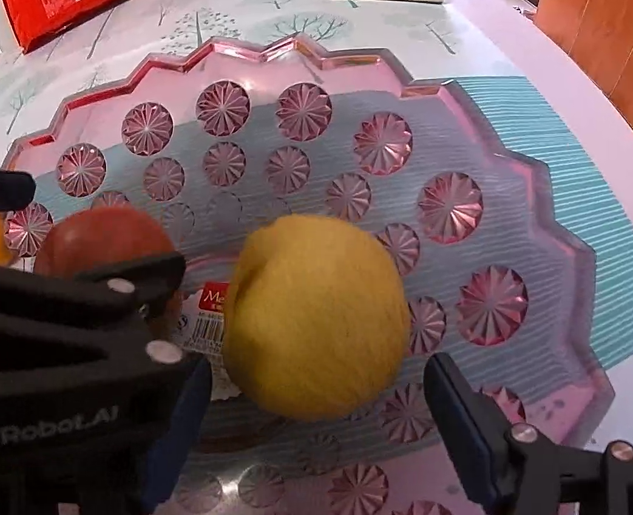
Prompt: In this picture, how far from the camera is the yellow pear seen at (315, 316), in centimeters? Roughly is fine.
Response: about 10 centimeters

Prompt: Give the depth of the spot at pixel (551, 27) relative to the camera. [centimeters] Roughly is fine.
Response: about 141 centimeters

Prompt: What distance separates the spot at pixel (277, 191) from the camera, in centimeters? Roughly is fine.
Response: about 18 centimeters

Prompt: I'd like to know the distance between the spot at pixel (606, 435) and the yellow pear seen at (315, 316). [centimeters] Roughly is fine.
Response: about 16 centimeters

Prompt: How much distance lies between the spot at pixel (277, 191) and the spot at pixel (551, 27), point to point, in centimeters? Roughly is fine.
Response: about 215 centimeters

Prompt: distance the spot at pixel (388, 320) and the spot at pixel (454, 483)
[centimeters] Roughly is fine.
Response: about 6 centimeters

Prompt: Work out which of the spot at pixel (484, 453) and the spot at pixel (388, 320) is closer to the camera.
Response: the spot at pixel (484, 453)

